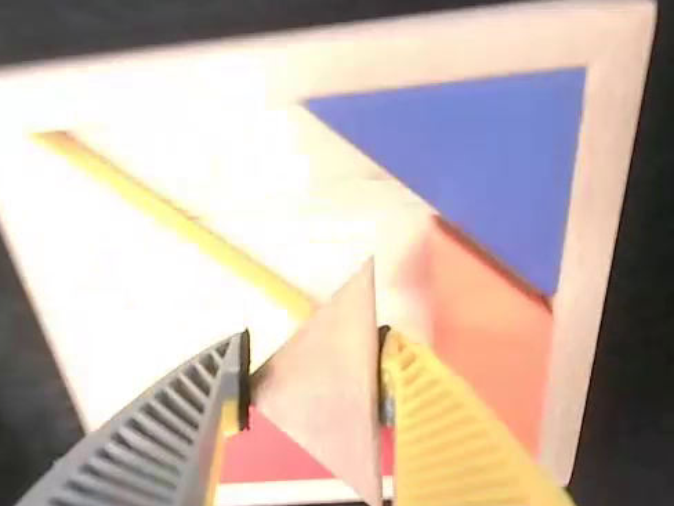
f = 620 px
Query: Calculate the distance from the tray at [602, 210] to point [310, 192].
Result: around 6.5 cm
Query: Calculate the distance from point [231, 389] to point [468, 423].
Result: around 4.2 cm
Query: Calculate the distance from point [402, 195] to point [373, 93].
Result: around 2.4 cm
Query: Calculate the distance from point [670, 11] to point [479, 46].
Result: around 3.6 cm
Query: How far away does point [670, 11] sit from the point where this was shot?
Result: around 12.3 cm
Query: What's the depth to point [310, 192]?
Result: around 14.0 cm
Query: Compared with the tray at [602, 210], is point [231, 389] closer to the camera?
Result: yes
